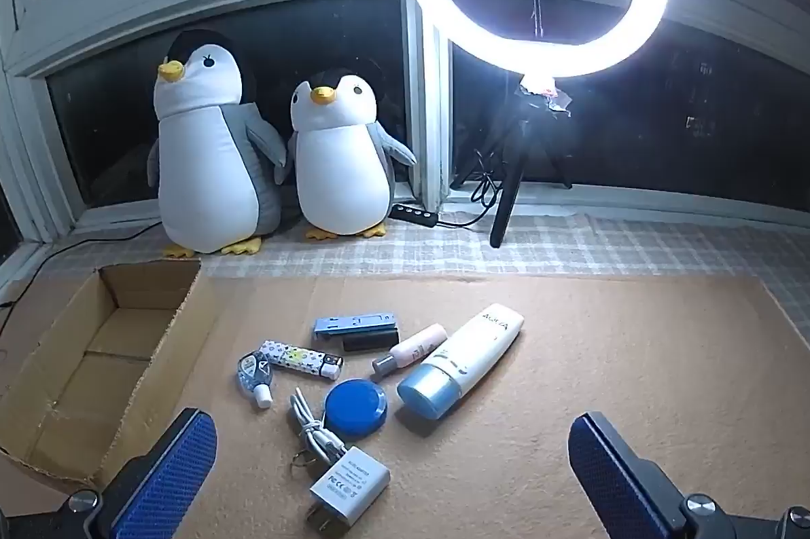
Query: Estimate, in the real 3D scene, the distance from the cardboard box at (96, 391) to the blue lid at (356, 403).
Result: About 276 mm
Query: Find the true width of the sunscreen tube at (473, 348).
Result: About 43 mm
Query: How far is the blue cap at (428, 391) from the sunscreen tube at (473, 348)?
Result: About 60 mm
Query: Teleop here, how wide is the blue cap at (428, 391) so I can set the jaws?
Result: About 42 mm
